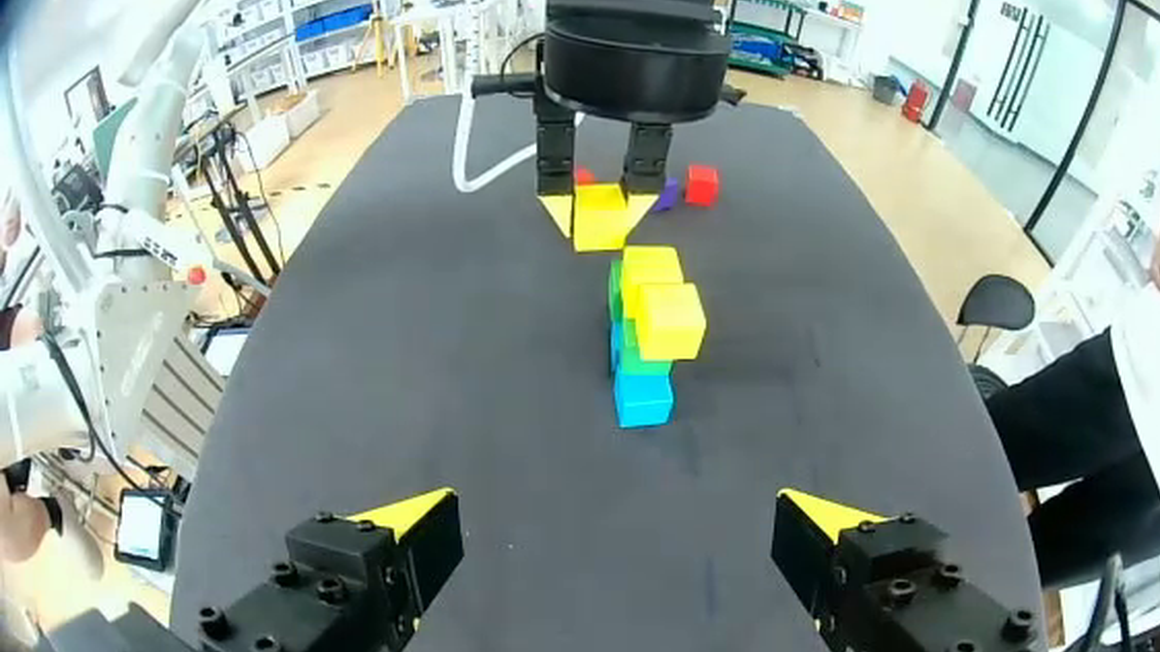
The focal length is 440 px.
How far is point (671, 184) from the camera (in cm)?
40.8
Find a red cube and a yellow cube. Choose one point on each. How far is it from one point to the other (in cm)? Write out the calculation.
Red cube: pixel (704, 178), depth ≈ 41.6 cm
Yellow cube: pixel (671, 318), depth ≈ 21.7 cm
Offset across the image ≈ 16.4 cm
Depth offset = 41.6 - 21.7 = 19.9 cm
Distance = √(offset across the image² + depth offset²) = √(16.4² + 19.9²) = 25.8 cm
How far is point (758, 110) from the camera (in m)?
0.64
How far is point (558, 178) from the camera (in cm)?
23.1
